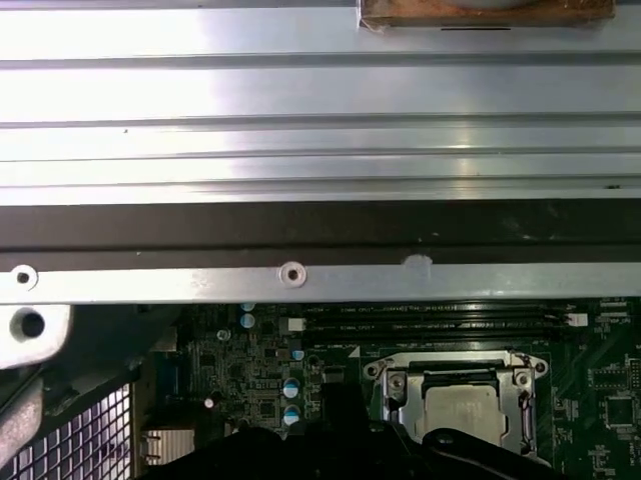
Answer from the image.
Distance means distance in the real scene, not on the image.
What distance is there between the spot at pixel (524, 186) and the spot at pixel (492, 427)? Around 15.0 centimetres.
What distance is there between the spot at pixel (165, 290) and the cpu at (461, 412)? Around 19.1 centimetres.
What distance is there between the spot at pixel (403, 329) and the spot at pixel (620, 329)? Around 12.4 centimetres.
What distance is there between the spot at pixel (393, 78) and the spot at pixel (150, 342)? Around 20.7 centimetres.
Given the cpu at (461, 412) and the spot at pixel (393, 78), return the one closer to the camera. The cpu at (461, 412).
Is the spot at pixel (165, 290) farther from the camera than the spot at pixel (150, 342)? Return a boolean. False
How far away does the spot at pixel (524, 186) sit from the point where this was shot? Around 25.8 centimetres.
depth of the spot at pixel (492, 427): Around 21.1 centimetres.
